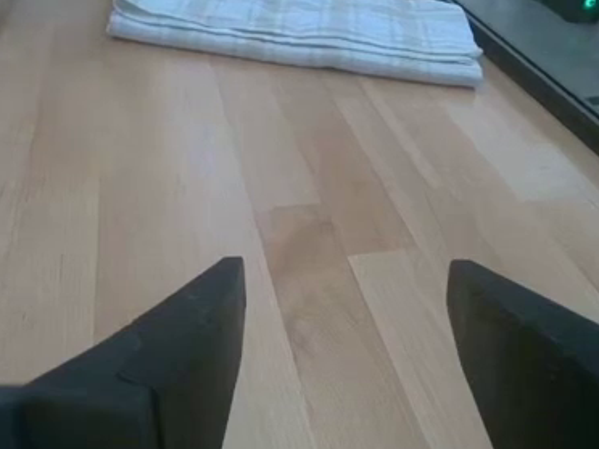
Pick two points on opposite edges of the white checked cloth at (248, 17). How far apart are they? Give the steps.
Actual size: about 35.1 cm
Edge pixels: (115, 0), (477, 47)
Size in pixels = sqrt((477 - 115)^2 + (47 - 0)^2) = 365 px
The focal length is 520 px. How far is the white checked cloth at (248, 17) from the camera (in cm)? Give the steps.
Distance = focal length * actual size / size in pixels = 520 * 35.1 / 365 = 50.0 cm
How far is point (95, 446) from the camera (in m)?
0.047
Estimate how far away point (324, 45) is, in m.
0.482
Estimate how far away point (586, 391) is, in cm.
6.2
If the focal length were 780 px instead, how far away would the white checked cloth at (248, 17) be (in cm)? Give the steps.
Distance = focal length * actual size / size in pixels = 780 * 35.1 / 365 = 75.0 cm
